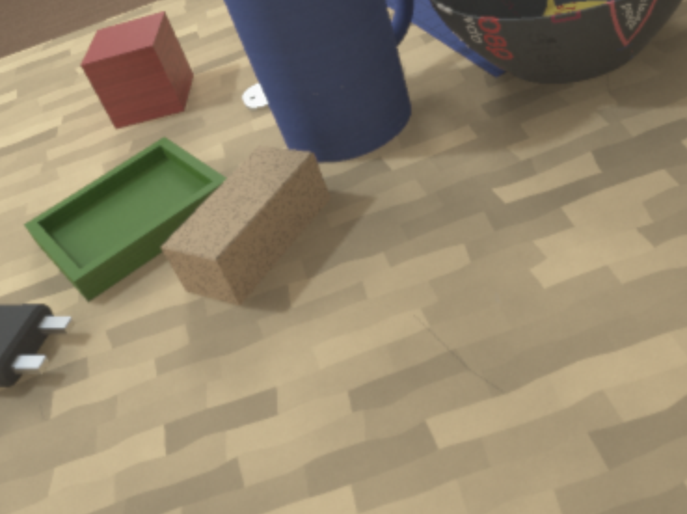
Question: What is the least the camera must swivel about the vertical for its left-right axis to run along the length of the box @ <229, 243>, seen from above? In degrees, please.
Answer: 57

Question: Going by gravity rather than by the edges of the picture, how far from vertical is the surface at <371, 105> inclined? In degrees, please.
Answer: 2

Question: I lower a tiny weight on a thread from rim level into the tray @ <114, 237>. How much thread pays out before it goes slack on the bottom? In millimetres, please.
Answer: 8

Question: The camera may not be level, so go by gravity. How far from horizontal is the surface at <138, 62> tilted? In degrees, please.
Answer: 90

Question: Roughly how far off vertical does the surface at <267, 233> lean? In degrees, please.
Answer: 0

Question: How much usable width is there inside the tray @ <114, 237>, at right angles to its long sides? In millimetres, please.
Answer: 59

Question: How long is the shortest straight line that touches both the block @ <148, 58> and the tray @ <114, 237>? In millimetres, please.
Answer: 48

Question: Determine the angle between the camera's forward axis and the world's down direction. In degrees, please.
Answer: 51

